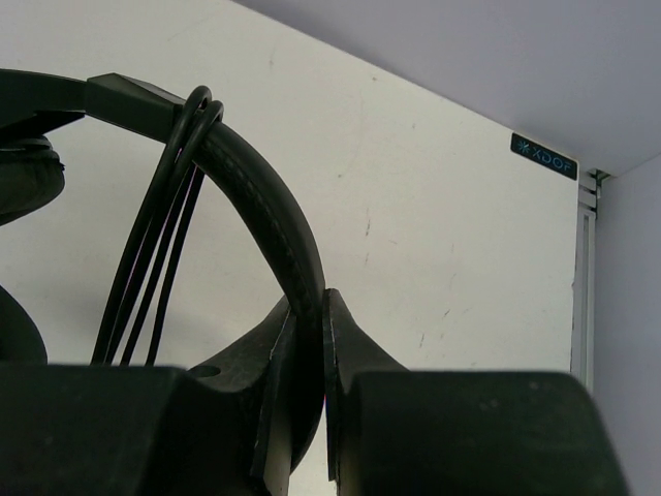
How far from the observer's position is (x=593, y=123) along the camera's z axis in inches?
20.62

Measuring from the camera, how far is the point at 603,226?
1.888 ft

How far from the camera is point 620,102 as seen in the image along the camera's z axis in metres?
0.487

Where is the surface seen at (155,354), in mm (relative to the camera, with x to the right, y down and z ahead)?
(-154, 89, 354)

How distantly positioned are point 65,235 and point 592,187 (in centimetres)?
67.5

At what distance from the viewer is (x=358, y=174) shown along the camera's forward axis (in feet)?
1.548

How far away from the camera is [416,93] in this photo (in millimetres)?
535

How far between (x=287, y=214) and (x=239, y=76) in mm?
423

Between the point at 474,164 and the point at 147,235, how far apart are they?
49.0 centimetres

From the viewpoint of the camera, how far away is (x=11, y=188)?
4.63 inches

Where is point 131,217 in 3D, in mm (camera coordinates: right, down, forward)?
(-193, -35, 389)

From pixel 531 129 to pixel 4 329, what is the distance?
609mm

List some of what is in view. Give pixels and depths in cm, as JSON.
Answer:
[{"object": "headband", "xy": [253, 191], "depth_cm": 10.5}]

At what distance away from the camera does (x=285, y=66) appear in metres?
0.492

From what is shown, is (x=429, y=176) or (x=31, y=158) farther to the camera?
(x=429, y=176)

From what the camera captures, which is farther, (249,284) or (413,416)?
(249,284)

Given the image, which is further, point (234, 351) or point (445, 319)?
point (445, 319)

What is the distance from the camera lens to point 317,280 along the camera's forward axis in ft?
0.376
